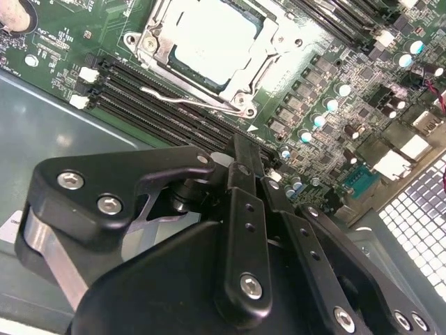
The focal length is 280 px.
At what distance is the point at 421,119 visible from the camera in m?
0.196

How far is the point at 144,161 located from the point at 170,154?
0.045 ft

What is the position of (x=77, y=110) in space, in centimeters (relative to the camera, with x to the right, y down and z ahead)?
(-10.6, -4.0, 20.2)

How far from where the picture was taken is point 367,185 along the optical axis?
0.748ft

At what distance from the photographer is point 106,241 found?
70mm

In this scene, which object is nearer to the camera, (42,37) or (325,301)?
(325,301)

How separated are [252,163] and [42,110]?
159 mm

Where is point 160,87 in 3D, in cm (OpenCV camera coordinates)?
(-4.4, -5.5, 19.6)

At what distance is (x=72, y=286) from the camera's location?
2.61 inches

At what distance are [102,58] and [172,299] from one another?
0.545 ft

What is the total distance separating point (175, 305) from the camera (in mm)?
60

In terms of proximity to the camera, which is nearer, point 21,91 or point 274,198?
point 274,198

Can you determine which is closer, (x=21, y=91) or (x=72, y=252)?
(x=72, y=252)

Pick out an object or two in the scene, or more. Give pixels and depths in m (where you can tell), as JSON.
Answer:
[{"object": "cpu", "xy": [209, 39], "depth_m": 0.175}, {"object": "metal-framed socket", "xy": [158, 41], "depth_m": 0.177}, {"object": "thin wire lever", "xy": [201, 104]}, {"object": "green motherboard", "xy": [84, 29], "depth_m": 0.178}]

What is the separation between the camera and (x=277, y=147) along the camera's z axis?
223 mm

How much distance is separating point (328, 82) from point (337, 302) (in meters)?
0.165

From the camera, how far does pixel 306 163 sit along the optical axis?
0.755 ft

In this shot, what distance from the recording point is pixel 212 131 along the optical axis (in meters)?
0.212
